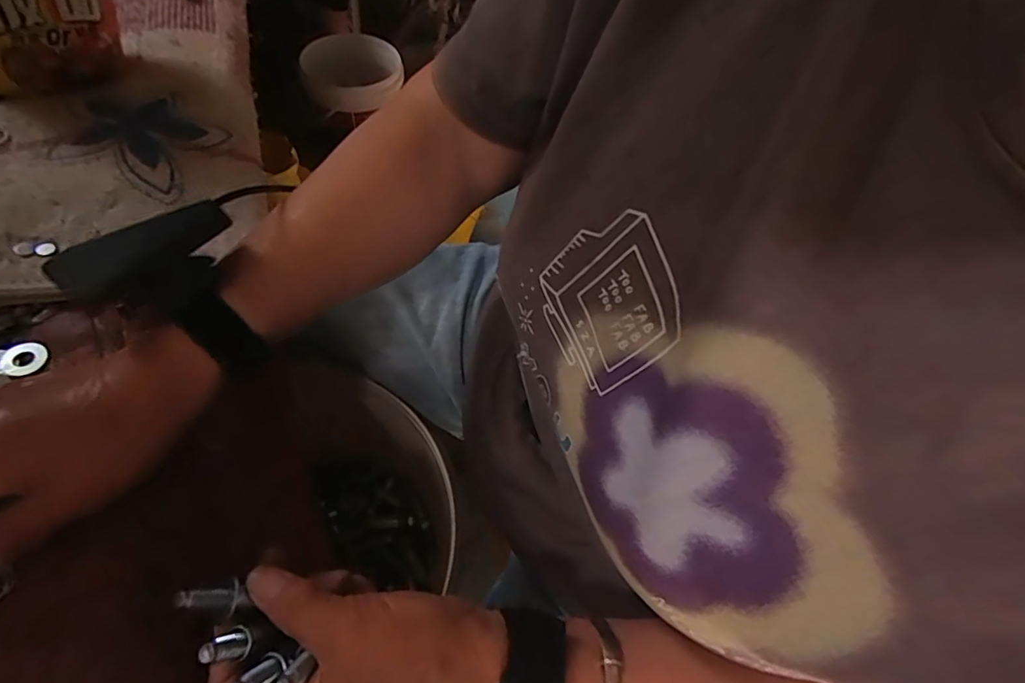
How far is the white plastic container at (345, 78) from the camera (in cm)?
110.1
